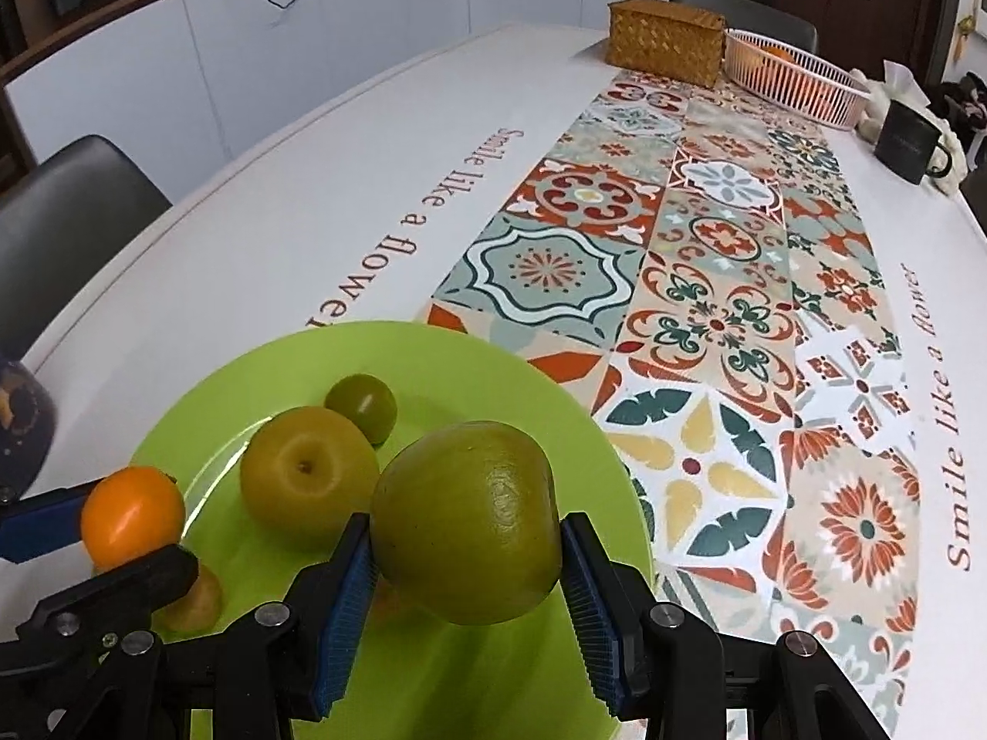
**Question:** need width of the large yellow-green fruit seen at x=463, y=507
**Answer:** 42 mm.

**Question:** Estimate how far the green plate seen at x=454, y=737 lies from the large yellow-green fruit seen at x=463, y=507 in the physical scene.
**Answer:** 92 mm.

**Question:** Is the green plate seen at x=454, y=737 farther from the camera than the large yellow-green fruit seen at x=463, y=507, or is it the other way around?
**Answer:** The green plate.

